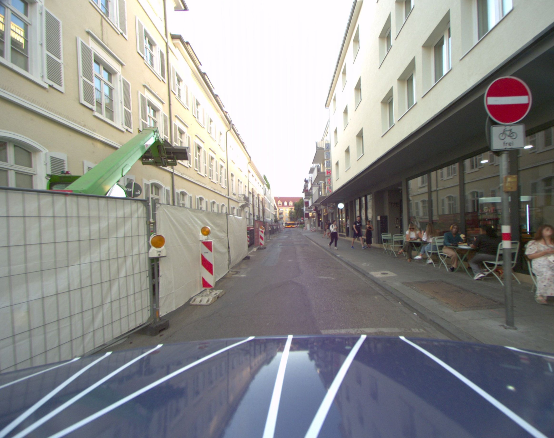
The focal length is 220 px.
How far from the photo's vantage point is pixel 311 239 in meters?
22.7

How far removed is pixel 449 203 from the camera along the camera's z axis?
27.3 feet

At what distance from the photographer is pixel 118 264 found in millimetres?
2969

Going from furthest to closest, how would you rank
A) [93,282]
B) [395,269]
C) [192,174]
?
[192,174] → [395,269] → [93,282]

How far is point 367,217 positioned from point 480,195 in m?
5.40

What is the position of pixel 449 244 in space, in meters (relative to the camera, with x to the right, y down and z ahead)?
(4.52, 0.67, 5.36)

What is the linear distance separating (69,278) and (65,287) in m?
0.10

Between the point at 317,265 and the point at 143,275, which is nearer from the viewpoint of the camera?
the point at 143,275

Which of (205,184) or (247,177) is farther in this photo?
(247,177)

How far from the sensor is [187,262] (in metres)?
4.37

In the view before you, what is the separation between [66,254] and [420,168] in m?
9.20

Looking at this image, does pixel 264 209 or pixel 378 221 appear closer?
pixel 378 221

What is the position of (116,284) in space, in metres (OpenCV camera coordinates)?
(-2.07, 0.85, 2.92)

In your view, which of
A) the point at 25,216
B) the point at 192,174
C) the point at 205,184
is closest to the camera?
the point at 25,216

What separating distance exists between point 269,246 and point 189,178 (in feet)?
24.8

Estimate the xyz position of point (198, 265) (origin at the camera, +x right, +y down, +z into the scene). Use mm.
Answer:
(-1628, 971, 4636)

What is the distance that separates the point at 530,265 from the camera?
3482 millimetres

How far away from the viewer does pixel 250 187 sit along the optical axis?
39405 mm

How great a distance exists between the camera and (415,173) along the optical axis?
7791 millimetres

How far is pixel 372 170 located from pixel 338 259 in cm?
397

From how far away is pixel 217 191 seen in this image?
21.0m

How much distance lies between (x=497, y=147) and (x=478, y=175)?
872 cm

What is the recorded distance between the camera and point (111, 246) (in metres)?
2.90
